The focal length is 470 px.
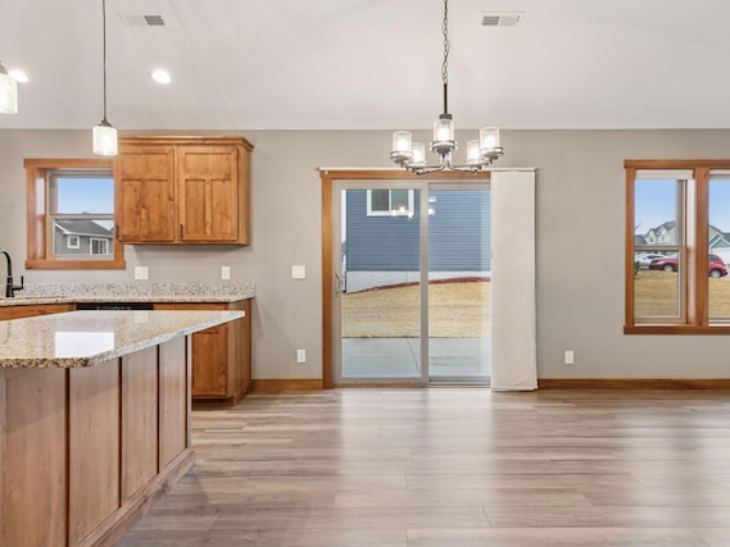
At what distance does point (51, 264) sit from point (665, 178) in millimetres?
5978

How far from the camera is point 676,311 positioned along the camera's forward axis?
4.50 meters

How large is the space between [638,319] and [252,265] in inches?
150

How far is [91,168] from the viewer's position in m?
4.60

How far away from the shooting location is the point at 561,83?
3.87 m

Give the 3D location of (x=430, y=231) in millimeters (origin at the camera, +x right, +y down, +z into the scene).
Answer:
(649, -418, 4580)

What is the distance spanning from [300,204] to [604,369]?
3326 mm

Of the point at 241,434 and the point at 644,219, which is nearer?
the point at 241,434

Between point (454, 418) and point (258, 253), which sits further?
point (258, 253)

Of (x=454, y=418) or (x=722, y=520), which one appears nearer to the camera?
(x=722, y=520)

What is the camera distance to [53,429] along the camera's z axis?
163cm

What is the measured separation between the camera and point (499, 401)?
3.99 m

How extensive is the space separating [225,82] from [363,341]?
2.65m

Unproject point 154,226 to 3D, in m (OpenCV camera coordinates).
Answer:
(-1.87, -0.42, 4.22)

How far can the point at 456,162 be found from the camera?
4.47 m

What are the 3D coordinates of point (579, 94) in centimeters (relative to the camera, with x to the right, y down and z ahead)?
(186, -156, 397)

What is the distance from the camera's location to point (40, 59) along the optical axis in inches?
151

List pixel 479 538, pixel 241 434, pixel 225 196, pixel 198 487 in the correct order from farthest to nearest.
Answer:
pixel 225 196
pixel 241 434
pixel 198 487
pixel 479 538

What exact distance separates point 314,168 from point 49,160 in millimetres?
2534

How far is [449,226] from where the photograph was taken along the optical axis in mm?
4585

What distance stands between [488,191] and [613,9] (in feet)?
5.86

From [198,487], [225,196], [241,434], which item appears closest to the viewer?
[198,487]

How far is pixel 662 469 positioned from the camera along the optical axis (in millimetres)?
2580
